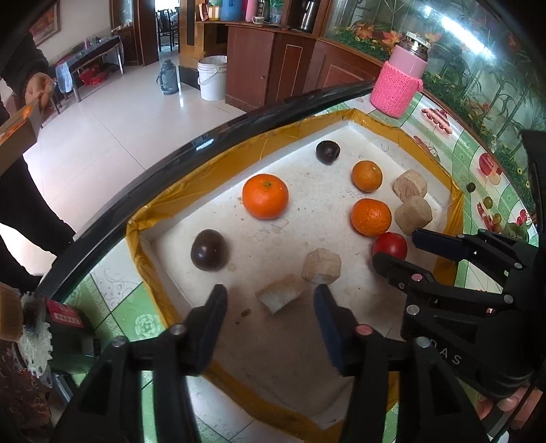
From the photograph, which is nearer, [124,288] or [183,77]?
[124,288]

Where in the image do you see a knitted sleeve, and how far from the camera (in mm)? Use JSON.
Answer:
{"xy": [397, 85], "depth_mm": 242}

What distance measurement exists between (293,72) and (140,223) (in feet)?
4.59

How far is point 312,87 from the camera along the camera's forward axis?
1102mm

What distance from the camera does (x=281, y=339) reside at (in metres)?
0.12

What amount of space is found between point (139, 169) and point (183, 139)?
356 millimetres

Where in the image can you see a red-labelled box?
[64,316]

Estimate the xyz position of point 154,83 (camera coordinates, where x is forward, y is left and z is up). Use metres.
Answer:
(1.621, 1.283, 1.691)

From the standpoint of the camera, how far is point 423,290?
85mm

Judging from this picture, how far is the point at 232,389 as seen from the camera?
0.08 m

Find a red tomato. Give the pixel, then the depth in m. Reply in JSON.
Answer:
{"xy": [390, 245], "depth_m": 0.140}

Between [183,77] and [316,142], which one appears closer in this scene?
[316,142]

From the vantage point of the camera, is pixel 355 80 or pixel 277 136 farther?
pixel 355 80

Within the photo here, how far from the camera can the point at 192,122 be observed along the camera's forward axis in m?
1.31

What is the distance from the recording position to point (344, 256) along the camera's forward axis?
160mm

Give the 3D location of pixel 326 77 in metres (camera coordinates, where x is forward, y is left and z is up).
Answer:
(0.987, -0.346, 0.967)

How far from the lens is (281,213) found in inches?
6.67

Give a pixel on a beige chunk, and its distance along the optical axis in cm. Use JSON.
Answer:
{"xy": [279, 296], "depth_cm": 12.7}

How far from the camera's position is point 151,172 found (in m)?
0.18

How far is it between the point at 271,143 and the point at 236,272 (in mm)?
111

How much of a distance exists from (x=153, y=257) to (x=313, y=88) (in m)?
1.42
